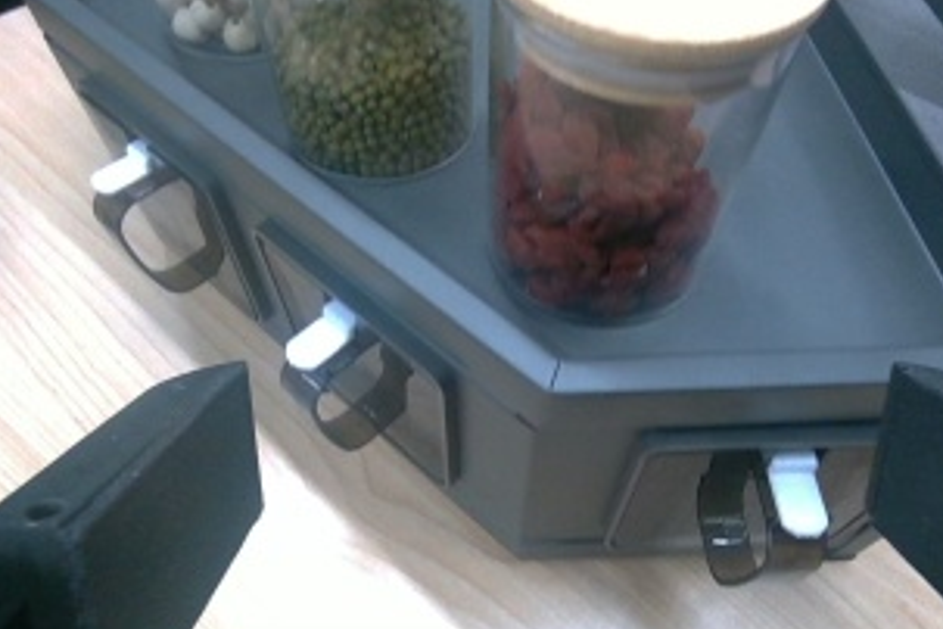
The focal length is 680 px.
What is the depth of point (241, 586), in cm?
24.0
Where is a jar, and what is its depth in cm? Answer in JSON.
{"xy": [368, 29], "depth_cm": 16.4}
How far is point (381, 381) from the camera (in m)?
0.21
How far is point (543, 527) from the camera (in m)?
0.21
